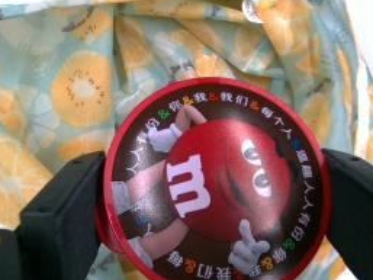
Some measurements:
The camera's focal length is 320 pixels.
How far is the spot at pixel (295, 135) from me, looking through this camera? 9.3 cm
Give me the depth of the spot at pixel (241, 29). 22.8 cm
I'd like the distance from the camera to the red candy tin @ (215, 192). 8.7 cm
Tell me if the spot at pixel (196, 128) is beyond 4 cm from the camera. yes
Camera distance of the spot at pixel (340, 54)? 21.8 cm
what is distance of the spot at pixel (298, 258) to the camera 8.5 cm
